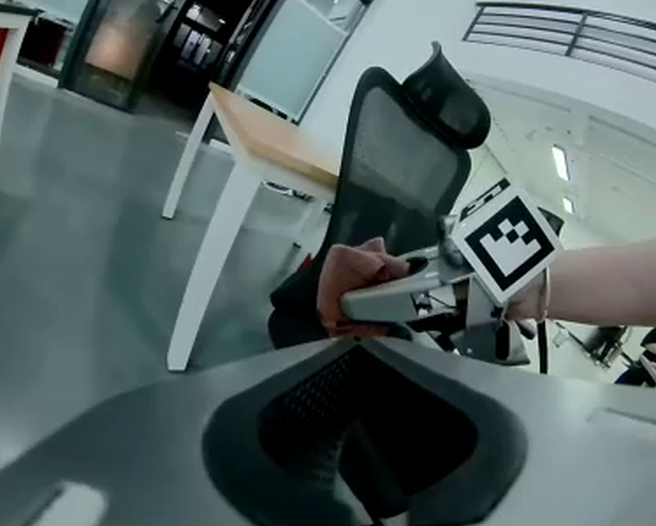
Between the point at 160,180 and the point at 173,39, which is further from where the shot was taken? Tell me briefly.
The point at 173,39.
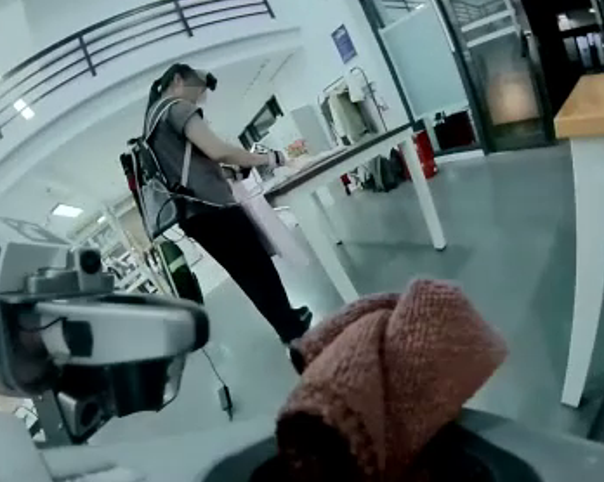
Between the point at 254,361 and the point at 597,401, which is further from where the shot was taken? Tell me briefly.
The point at 254,361.
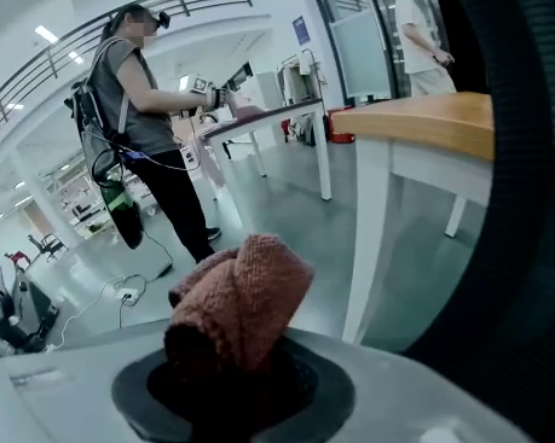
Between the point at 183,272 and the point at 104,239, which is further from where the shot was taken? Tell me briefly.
The point at 104,239.
